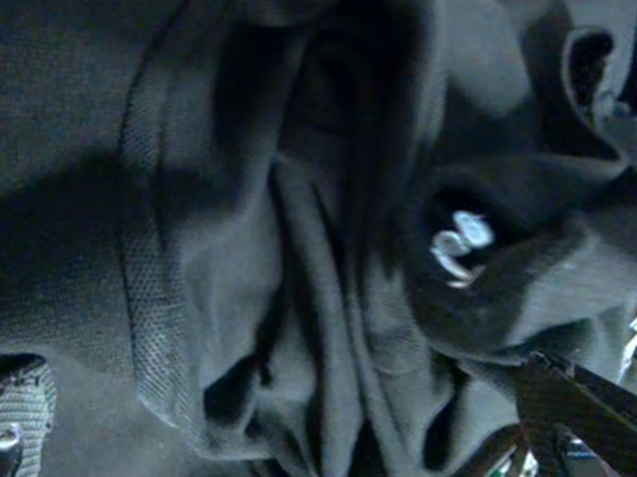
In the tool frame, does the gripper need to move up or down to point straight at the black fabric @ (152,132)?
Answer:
Up
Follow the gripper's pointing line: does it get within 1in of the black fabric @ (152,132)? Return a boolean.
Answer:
False
